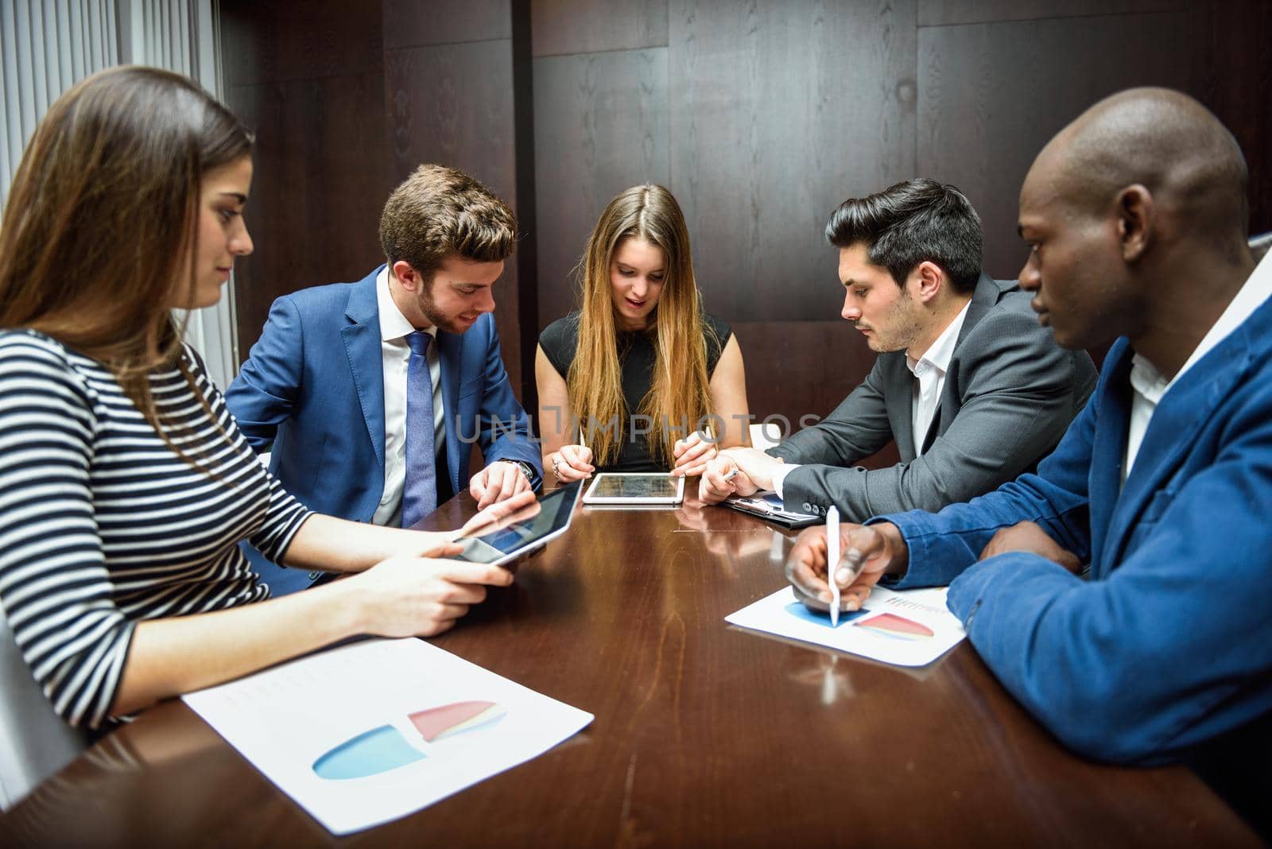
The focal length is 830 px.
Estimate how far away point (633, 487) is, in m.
2.00
